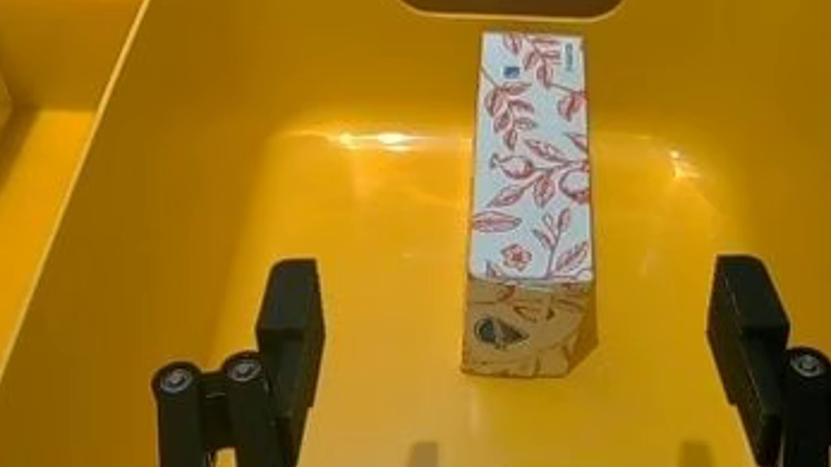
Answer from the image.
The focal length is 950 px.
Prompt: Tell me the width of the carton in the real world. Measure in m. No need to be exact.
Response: 0.04 meters

